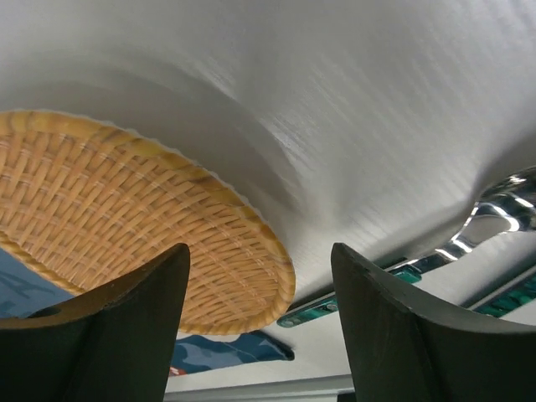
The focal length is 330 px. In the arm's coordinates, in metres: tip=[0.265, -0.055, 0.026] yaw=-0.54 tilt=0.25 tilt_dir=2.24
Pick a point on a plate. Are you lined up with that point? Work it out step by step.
Plate: pixel (126, 209)
Where the gripper would land: (260, 245)
Error right in the picture: about -0.067 m
Error up in the picture: about 0.005 m
Picture right, in the arm's axes = (cos(yaw), sin(yaw)) = (cos(-0.54), sin(-0.54)) = (0.858, -0.514)
Picture up, in the arm's axes = (-sin(yaw), cos(yaw)) = (0.514, 0.858)
Move = error right * picture right + error up * picture up = -0.067 * (0.858, -0.514) + 0.005 * (0.514, 0.858) = (-0.055, 0.039) m
Target = tip + move = (0.265, -0.055) + (-0.055, 0.039) = (0.210, -0.016) m
Distance to move = sqrt((-0.055)^2 + 0.039^2) = 0.067 m
Lined up (within 0.02 m)? 0.067 >= 0.02, so no
